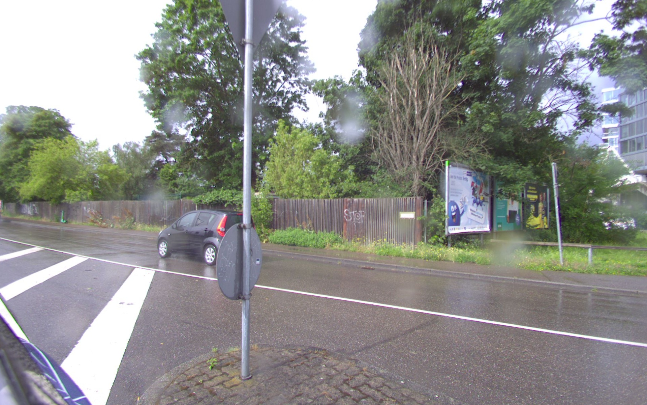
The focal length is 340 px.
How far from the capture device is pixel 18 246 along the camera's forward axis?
519 inches

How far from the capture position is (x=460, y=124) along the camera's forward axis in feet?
54.0

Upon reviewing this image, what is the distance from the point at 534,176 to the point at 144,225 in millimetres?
23275

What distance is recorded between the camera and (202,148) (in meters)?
30.1

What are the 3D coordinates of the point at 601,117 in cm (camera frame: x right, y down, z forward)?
(977, -281, 1161)

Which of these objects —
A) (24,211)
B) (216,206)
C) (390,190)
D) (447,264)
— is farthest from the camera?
(24,211)

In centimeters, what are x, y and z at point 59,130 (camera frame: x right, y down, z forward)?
(-3126, -826, 4052)

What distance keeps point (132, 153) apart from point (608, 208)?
269ft

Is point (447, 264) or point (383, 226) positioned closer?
point (447, 264)

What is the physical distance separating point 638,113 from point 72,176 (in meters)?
40.4

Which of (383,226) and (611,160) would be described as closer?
(383,226)

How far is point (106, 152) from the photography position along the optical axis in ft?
119

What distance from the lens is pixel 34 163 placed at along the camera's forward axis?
3457 cm

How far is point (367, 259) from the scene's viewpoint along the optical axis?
13.0 m

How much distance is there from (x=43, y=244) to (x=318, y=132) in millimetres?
13368

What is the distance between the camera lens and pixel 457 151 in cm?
1209

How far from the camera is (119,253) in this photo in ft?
39.6

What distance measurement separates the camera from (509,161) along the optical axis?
13.7 meters

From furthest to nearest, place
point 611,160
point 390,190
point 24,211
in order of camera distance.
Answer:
point 24,211
point 611,160
point 390,190

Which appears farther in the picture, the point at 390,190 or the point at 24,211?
the point at 24,211

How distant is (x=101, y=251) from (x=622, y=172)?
93.0ft

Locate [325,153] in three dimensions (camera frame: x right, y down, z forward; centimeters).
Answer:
(31, -228, 1629)

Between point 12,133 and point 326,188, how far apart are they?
41.6 metres
